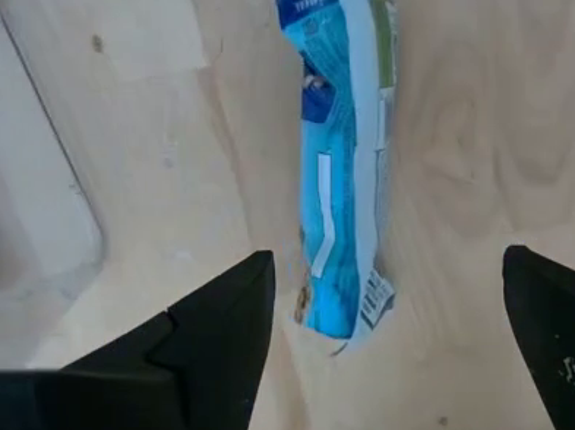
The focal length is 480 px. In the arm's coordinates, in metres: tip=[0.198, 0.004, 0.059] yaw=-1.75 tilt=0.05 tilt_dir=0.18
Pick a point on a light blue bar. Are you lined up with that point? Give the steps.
Light blue bar: at (341, 228)
Going straight down, the gripper lands at: (376, 195)
Gap right in the image ≈ -0.011 m
Gap up in the image ≈ -0.011 m
Image right, in the arm's axes = (cos(yaw), sin(yaw)) = (cos(-1.75), sin(-1.75)) = (-0.178, -0.984)
Image up, in the arm's axes = (-sin(yaw), cos(yaw)) = (0.984, -0.178)
Move = gap right × image right + gap up × image up = -0.011 × (-0.178, -0.984) + (-0.011) × (0.984, -0.178) = (-0.009, 0.013) m
Goal = tip + move = (0.198, 0.004) + (-0.009, 0.013) = (0.189, 0.017) m
Length of the move = √((-0.009)² + 0.013²) = 0.016 m
Lined up (within 0.02 m)? 0.016 < 0.02, so yes
